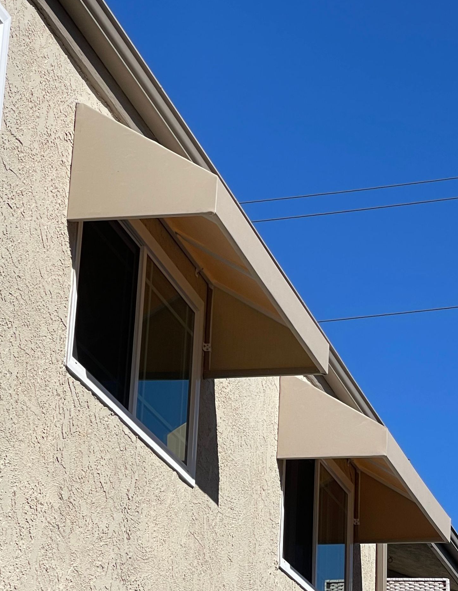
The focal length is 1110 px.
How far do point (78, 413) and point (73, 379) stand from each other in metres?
0.18

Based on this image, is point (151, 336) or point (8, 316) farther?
point (151, 336)

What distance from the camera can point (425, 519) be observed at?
1101cm

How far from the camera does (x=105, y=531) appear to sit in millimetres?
6111

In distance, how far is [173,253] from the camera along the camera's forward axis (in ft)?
24.5

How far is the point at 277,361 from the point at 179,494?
1195mm

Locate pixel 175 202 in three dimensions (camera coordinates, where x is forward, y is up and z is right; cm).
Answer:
(614, 51, -30)

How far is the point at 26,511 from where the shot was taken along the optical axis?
17.5 ft

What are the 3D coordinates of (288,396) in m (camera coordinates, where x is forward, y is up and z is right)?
(9.67, -0.88, 0.52)

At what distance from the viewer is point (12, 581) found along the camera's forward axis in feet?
16.9

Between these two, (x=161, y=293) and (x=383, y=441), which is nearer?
(x=161, y=293)

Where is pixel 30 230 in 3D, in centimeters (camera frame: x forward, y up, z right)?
(571, 34, -102)

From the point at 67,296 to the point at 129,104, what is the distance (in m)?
1.63

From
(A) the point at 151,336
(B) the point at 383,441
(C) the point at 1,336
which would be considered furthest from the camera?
(B) the point at 383,441

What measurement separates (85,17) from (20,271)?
5.63 ft

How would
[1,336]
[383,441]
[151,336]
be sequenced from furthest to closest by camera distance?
[383,441]
[151,336]
[1,336]

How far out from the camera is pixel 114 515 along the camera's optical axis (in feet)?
20.5

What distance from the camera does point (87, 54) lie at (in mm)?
6564

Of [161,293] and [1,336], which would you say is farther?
[161,293]

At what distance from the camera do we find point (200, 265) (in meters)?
7.84

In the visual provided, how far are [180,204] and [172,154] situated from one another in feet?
1.00

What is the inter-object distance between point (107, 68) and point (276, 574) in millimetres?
4376

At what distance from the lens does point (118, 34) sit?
6.58m
